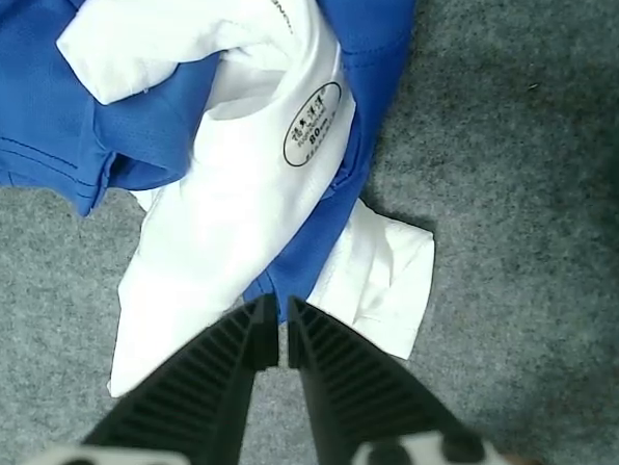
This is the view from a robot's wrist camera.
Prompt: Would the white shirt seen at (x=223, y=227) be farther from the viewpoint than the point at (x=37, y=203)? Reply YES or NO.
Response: NO

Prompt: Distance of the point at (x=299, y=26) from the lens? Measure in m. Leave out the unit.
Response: 0.147

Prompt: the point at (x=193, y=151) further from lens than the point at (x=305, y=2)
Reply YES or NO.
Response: YES

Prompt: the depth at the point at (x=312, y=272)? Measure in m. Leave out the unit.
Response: 0.200

